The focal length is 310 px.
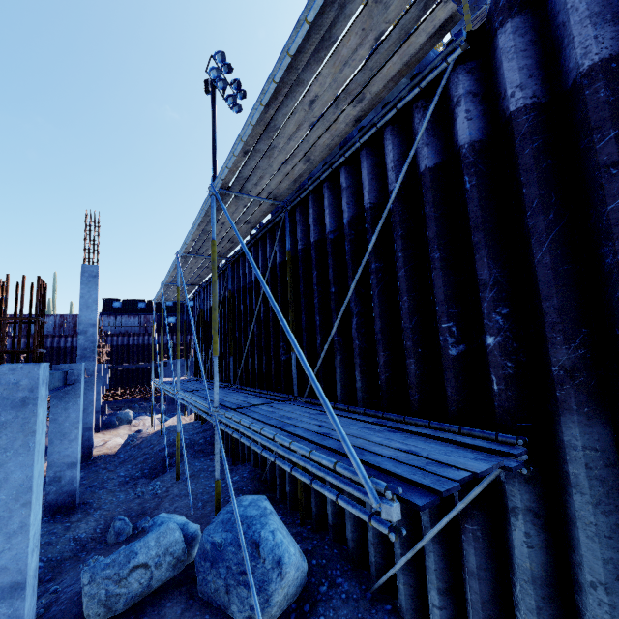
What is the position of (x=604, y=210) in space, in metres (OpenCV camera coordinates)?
(2.16, -0.73, 2.27)

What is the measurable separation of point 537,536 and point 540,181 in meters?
3.00

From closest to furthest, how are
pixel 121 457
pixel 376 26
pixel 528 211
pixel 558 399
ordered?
pixel 558 399, pixel 528 211, pixel 376 26, pixel 121 457

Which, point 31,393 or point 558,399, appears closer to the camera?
point 558,399

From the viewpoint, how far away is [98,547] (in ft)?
19.6

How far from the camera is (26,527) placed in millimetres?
3574

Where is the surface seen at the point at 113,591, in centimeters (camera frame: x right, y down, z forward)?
(-248, 358, 393)

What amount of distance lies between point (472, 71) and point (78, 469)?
11.1 meters

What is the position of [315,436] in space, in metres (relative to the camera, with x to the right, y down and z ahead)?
(0.06, 1.31, 3.19)

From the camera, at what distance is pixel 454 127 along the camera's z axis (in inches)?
133

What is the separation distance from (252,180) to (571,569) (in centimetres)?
617

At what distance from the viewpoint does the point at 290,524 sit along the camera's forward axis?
5.66 metres

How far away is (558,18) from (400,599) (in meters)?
6.14

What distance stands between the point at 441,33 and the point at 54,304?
53.4 meters

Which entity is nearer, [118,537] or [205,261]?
[118,537]

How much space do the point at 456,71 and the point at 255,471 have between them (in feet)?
27.5

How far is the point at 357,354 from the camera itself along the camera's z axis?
4.56 meters

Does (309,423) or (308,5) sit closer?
(308,5)

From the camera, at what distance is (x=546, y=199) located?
8.49 ft

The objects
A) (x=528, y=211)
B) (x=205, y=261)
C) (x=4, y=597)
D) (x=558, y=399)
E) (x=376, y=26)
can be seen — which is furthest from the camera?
(x=205, y=261)

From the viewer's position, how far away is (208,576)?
13.4 feet

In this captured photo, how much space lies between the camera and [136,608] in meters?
3.96

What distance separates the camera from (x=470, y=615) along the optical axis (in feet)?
10.1
